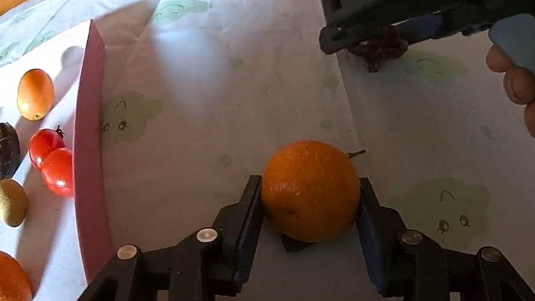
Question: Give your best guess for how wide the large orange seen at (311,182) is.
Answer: roughly 38 mm

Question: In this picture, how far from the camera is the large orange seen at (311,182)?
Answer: 96 mm from the camera.

